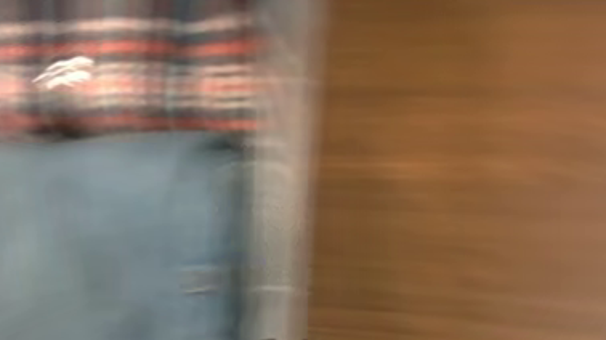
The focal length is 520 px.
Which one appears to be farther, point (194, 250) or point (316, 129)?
point (316, 129)

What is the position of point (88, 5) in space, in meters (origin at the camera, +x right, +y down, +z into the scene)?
(-0.112, -0.086, 0.272)

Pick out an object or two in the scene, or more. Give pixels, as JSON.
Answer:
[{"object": "jeans", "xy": [52, 271]}, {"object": "container wall", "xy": [274, 127]}]

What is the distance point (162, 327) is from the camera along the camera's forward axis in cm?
25.3

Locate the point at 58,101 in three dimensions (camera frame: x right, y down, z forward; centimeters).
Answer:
(-12.8, -3.6, 27.2)

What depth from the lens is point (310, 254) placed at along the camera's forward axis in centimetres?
33.3

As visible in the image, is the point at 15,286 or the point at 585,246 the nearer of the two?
the point at 15,286

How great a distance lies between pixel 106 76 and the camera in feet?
0.885

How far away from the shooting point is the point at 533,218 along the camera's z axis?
0.308 meters

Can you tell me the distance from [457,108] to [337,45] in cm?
8.5

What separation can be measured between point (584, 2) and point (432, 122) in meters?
0.112

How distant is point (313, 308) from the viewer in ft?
1.089

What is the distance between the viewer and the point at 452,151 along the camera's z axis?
31.8 cm

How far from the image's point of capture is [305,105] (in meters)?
0.330

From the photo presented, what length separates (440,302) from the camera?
0.317m

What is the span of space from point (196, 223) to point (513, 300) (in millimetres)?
193

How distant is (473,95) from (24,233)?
26.5 centimetres
